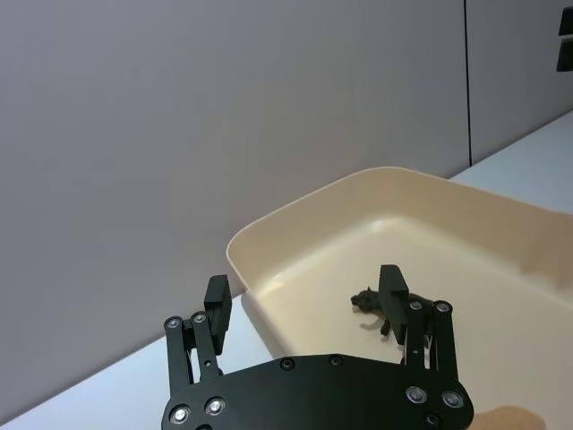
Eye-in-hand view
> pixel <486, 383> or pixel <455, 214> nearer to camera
Pixel <486, 383> is the nearer one.
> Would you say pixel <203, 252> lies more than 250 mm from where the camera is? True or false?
true
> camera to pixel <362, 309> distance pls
Approximately 344 mm.
